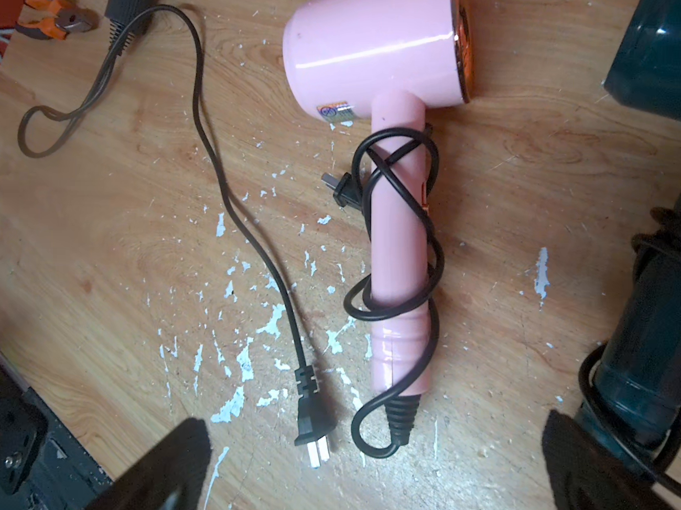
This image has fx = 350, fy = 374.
| three-part gripper move to the pink hair dryer @ (376, 43) (centimetres) | 0.3 left, 9.0 up and 16.1 forward |
